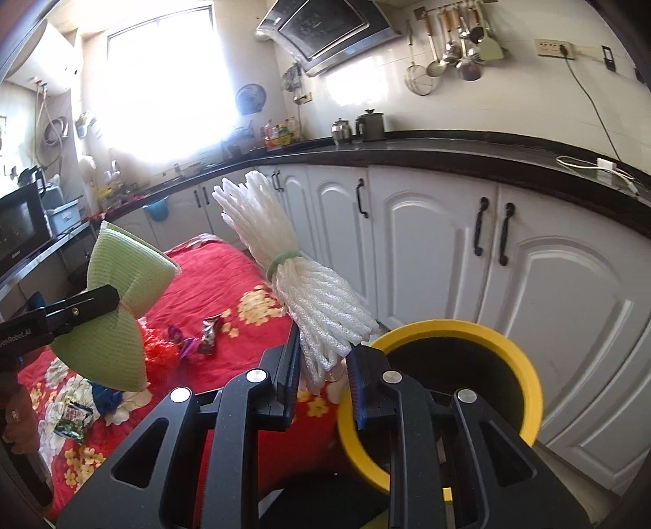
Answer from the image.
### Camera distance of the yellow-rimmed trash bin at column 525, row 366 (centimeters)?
23.6 centimeters

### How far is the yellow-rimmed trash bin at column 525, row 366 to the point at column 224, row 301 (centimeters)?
47.9 centimeters

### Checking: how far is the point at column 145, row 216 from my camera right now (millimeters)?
1340 millimeters

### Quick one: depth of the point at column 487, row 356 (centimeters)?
30.2 centimeters

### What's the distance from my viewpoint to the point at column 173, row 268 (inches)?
7.6 inches

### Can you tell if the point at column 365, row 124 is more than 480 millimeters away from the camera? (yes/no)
yes

